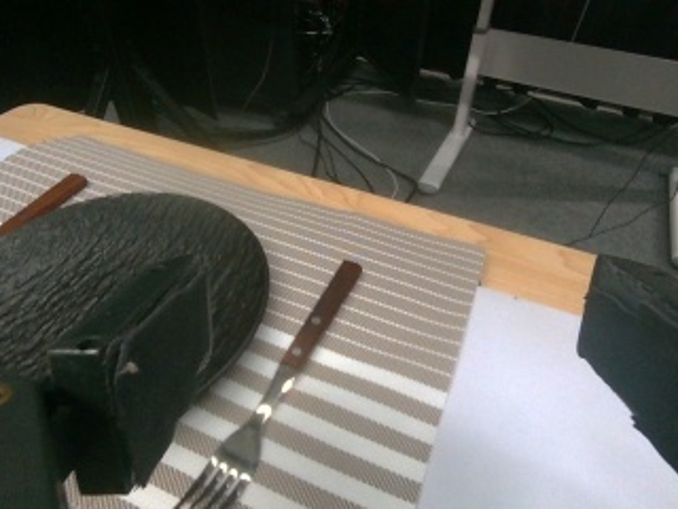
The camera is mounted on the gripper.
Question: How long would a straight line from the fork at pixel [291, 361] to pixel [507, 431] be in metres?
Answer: 0.133

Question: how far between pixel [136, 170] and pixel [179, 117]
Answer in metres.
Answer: 1.140

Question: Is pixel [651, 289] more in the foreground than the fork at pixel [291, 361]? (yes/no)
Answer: Yes

